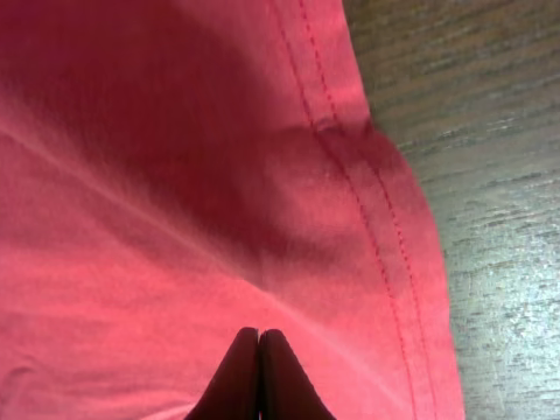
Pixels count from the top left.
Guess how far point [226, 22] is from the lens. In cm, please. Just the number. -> 9.0
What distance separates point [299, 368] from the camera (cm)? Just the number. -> 7.2
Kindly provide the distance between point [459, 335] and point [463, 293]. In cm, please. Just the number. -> 1.5
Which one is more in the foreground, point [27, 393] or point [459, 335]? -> point [459, 335]
